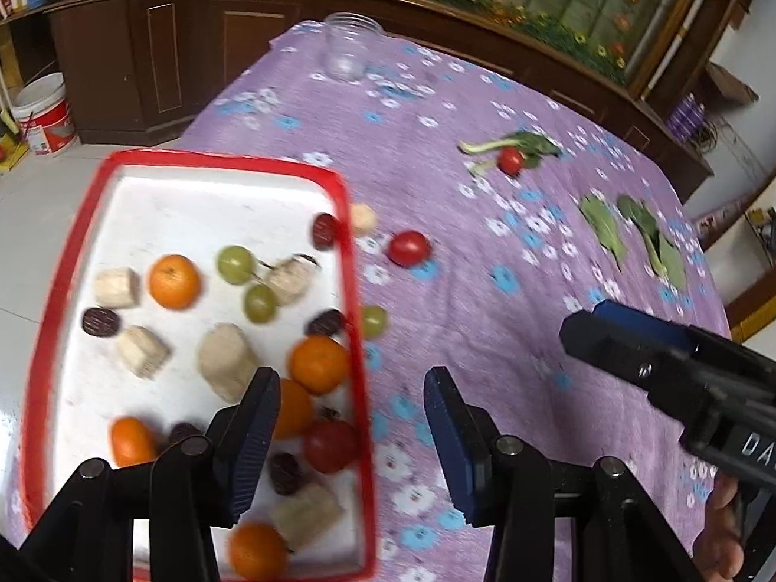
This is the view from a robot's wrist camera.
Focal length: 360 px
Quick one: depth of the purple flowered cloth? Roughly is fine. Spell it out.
Thirty-three centimetres

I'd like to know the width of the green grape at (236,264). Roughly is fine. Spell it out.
Three centimetres

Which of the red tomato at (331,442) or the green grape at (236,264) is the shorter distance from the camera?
The red tomato

